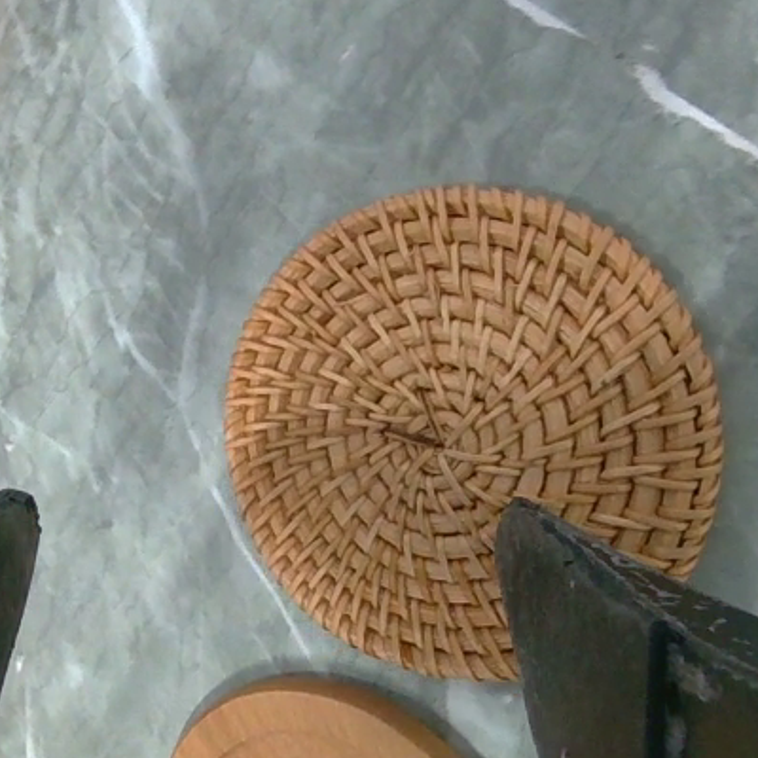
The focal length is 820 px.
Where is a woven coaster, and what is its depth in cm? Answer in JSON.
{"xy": [472, 366], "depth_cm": 15.4}
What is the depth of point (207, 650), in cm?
19.8
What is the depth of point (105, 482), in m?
0.209
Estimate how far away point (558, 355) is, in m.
0.147
